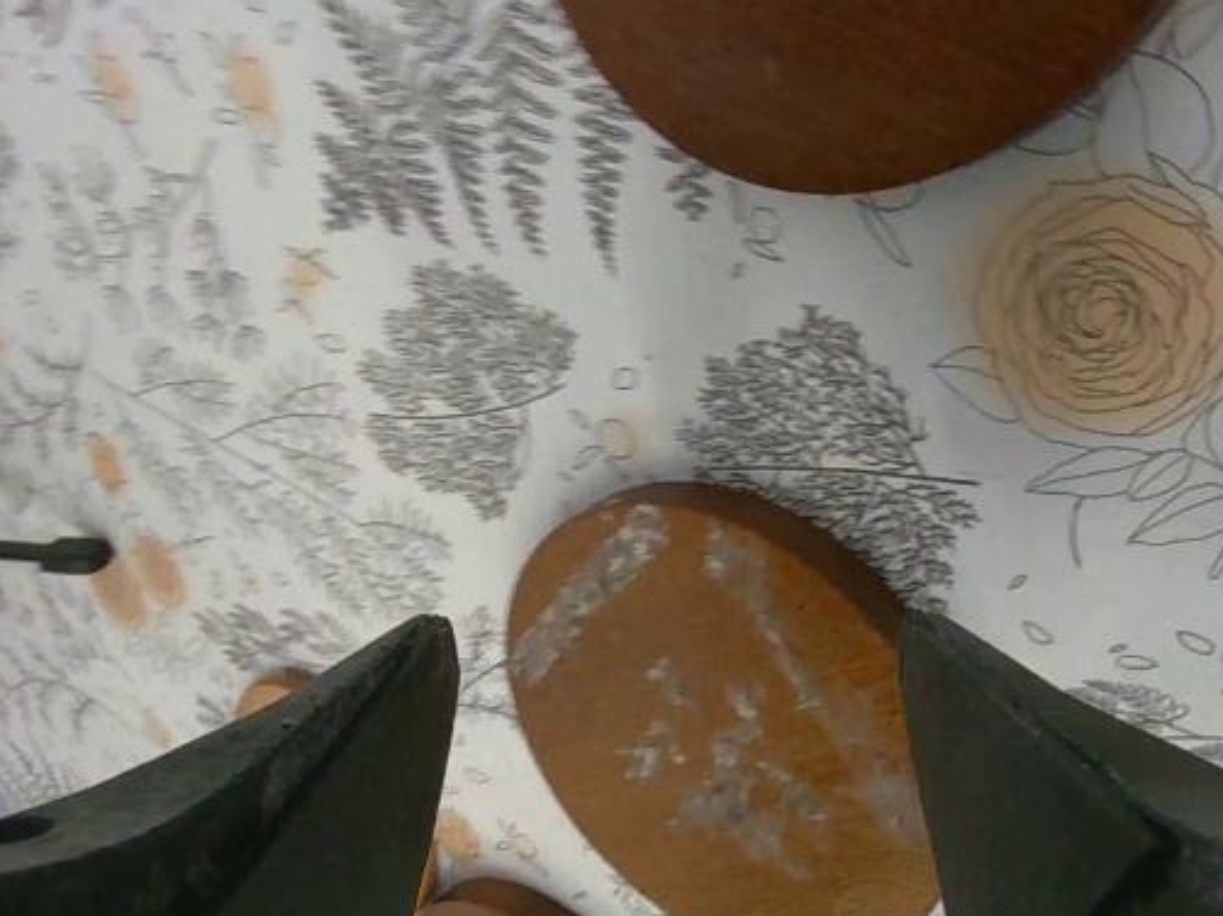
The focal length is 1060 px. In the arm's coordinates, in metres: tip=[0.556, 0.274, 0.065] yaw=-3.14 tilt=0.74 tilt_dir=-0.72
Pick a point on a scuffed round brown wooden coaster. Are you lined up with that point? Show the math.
Scuffed round brown wooden coaster: at (705, 673)
Where the gripper would land, going straight down: (852, 509)
Offset right in the image ≈ -0.024 m
Offset up in the image ≈ -0.037 m
Image right, in the arm's axes = (cos(yaw), sin(yaw)) = (cos(-3.14), sin(-3.14)) = (-1.000, -0.002)
Image up, in the arm's axes = (-sin(yaw), cos(yaw)) = (0.002, -1.000)
Move = offset right × image right + offset up × image up = -0.024 × (-1.000, -0.002) + (-0.037) × (0.002, -1.000) = (0.024, 0.037) m
Target = tip + move = (0.556, 0.274) + (0.024, 0.037) = (0.580, 0.311) m
Distance to move = √(0.024² + 0.037²) = 0.044 m
Lined up (within 0.02 m)? 0.044 ≥ 0.02, so no
